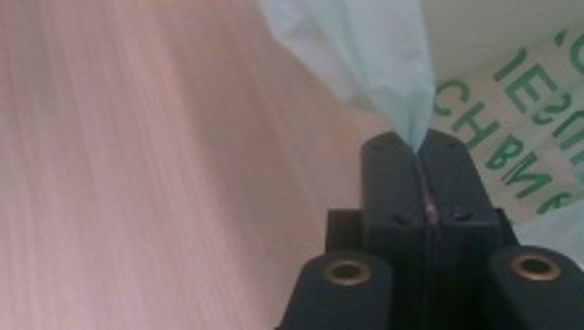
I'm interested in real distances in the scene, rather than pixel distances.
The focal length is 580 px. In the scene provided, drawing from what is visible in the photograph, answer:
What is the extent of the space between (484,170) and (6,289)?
212 millimetres

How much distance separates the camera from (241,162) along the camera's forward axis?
24.9cm

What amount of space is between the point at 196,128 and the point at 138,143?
0.027 metres

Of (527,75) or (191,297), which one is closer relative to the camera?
(527,75)

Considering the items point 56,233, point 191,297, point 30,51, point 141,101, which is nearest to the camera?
point 191,297

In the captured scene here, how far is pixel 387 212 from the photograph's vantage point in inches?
3.28

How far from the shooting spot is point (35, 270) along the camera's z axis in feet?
0.818

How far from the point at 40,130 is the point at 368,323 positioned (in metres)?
0.253

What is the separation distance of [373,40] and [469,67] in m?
0.016

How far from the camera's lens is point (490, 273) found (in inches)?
2.80

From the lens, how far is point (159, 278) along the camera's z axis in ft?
0.771

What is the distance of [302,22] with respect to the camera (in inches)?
3.37

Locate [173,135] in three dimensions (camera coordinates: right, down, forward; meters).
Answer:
(-0.052, -0.013, 0.263)

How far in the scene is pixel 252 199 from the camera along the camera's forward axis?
240mm

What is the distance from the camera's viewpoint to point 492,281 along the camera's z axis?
0.070 meters

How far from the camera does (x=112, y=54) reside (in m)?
0.292

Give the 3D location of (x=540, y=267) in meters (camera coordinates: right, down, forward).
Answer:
(0.032, 0.013, 0.072)

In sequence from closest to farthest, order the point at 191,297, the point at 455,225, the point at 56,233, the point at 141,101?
the point at 455,225 < the point at 191,297 < the point at 56,233 < the point at 141,101

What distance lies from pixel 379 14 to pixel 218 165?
180 millimetres

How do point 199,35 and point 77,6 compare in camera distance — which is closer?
point 199,35

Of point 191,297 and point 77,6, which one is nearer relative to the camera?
point 191,297

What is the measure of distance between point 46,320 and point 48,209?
0.158ft

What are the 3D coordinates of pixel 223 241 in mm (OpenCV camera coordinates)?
(-27, 30, 235)
